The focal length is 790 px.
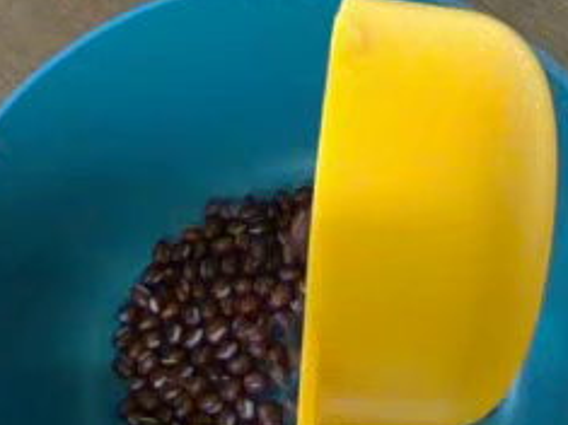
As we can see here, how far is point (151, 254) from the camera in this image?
0.801ft

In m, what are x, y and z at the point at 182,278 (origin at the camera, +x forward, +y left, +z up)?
(0.239, 0.031, -0.021)

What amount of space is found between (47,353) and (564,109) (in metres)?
0.15

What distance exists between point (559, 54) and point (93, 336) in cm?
20.1

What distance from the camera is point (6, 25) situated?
0.35 metres

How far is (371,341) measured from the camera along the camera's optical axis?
8.8 cm

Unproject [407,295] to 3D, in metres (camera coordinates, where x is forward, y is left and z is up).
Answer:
(0.087, -0.014, -0.009)

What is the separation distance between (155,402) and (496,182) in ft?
0.52

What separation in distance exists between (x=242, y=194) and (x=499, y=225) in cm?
16.6

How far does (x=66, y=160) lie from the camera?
0.22 m

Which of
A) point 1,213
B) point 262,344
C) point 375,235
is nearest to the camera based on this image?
point 375,235

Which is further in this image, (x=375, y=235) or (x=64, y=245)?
(x=64, y=245)

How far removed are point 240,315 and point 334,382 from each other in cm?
14.2

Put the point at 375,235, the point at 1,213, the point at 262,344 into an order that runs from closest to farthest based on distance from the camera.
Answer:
the point at 375,235 → the point at 1,213 → the point at 262,344

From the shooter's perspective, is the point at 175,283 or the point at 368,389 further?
the point at 175,283

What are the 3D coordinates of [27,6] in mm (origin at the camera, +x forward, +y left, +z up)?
(348, 109, 87)

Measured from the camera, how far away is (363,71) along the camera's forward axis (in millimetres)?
92

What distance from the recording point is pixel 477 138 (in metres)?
0.09

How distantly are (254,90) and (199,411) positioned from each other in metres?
0.09

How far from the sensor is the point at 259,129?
238mm

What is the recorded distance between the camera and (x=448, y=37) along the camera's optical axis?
9.4cm

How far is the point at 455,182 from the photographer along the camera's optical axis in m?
0.09

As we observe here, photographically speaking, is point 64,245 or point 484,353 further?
point 64,245
